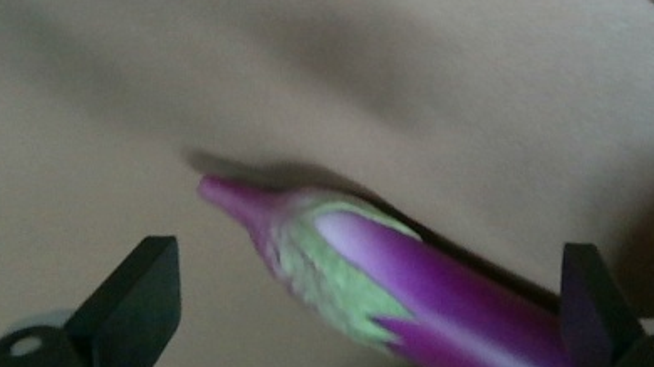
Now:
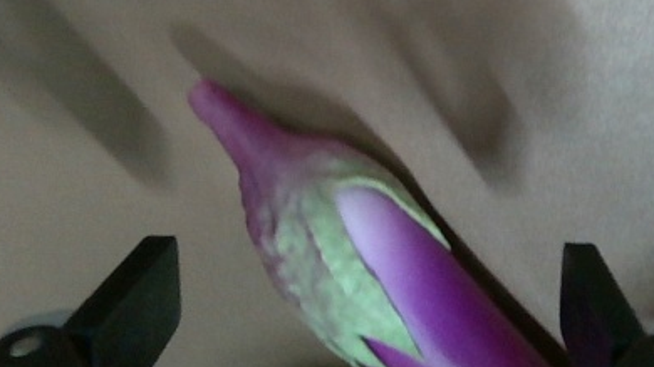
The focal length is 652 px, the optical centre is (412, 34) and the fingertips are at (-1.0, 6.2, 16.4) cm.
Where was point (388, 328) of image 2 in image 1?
[382, 303]
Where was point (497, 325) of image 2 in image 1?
[471, 281]
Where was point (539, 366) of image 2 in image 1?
[516, 302]
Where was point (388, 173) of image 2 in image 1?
[351, 196]
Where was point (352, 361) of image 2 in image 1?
[373, 341]
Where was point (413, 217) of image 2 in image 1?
[378, 221]
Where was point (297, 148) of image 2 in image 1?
[279, 199]
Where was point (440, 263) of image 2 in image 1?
[409, 247]
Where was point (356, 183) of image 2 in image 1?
[326, 209]
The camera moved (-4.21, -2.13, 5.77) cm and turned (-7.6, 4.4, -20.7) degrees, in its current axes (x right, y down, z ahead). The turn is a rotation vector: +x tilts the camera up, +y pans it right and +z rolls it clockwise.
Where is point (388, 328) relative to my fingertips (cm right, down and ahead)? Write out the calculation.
Same point in image 1: (382, 303)
Lens distortion: small
With the camera's turn undone = (382, 303) rotated by (7.6, -4.4, 20.7) degrees = (259, 175)
Disparity in y = 175 - 328 = -153 px
Pixels from centre = 175 - 34 = 141 px
Depth = (focal length * move down - pixels from centre * move ahead) / disparity = (652 * (-2.13) - 141 * 5.77) / (-153) = (-1388.76 - 813.57) / (-153) = -2202.33 / (-153) = 14.4 cm
Right of the camera = (x - centre x) * depth / focal length = (388 - 412) * 14.4 / 652 = -0.5 cm
Down from the camera = (y - centre y) * depth / focal length = (328 - 34) * 14.4 / 652 = 6.5 cm
Offset = (right, down, depth) - fingertips = (-0.5, 6.5, 14.4) - (-1.0, 6.2, 16.4) = (0.5, 0.3, -2.0) cm
Is that point where the fingertips would close? yes
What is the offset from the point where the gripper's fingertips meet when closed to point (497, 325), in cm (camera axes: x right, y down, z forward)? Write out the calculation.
Same point in image 1: (471, 281)
Lens distortion: small
With the camera's turn undone = (471, 281) rotated by (7.6, -4.4, 20.7) degrees = (348, 184)
Disparity in x = 348 - 497 = -149 px
Pixels from centre = 348 - 412 = -64 px
Depth = (focal length * move right - pixels from centre * move ahead) / disparity = (652 * (-4.21) - (-64) * 5.77) / (-149) = (-2744.92 - (-369.28)) / (-149) = -2375.64 / (-149) = 15.9 cm
Right of the camera = (x - centre x) * depth / focal length = (497 - 412) * 15.9 / 652 = 2.1 cm
Down from the camera = (y - centre y) * depth / focal length = (325 - 34) * 15.9 / 652 = 7.1 cm
Offset = (right, down, depth) - fingertips = (2.1, 7.1, 15.9) - (-1.0, 6.2, 16.4) = (3.1, 0.9, -0.5) cm
Is that point where the fingertips would close? maybe
